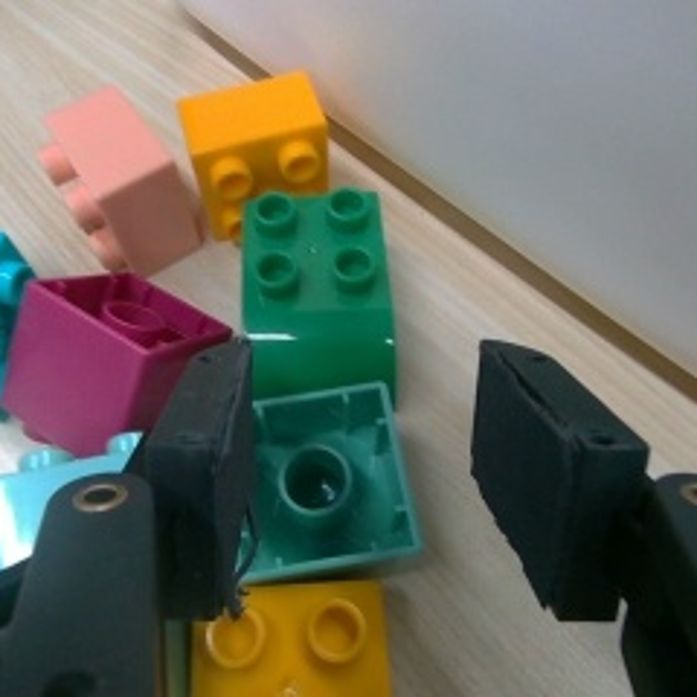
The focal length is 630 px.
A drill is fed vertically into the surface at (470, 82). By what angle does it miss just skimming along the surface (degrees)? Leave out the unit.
2
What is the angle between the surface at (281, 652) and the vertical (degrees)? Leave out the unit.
90
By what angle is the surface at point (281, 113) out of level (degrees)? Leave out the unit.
1
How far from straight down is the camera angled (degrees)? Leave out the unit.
28
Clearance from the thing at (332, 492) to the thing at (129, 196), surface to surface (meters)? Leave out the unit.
0.053
